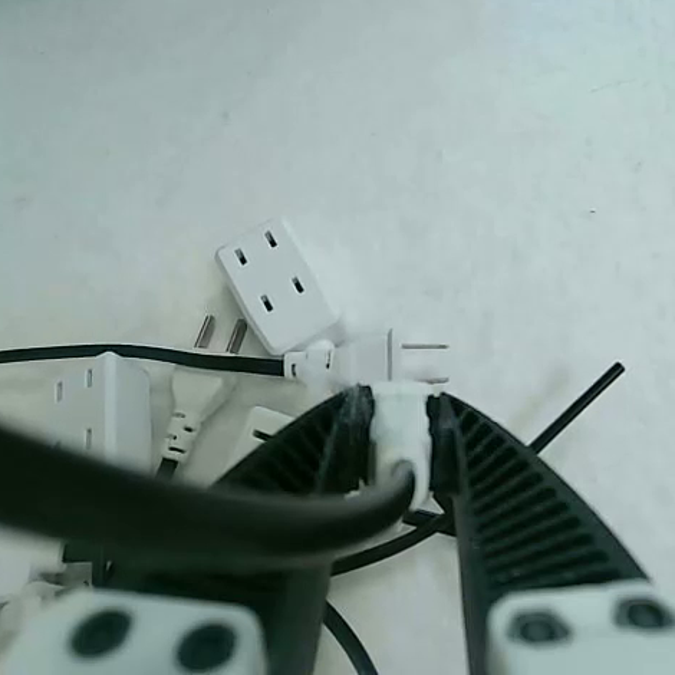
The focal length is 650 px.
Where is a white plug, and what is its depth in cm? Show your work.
Position in the image: (275, 286)
Edge pixels: (241, 308), (308, 269)
Span in pixels = √((308 − 241)² + (308 − 269)²) = 78 px
True span ≈ 2.7 cm
Depth = focal length × true span / span in pixels = 650 × 2.7 / 78 = 22.5 cm
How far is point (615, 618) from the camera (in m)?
0.076
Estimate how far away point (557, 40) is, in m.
0.288
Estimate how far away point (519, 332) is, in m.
0.228
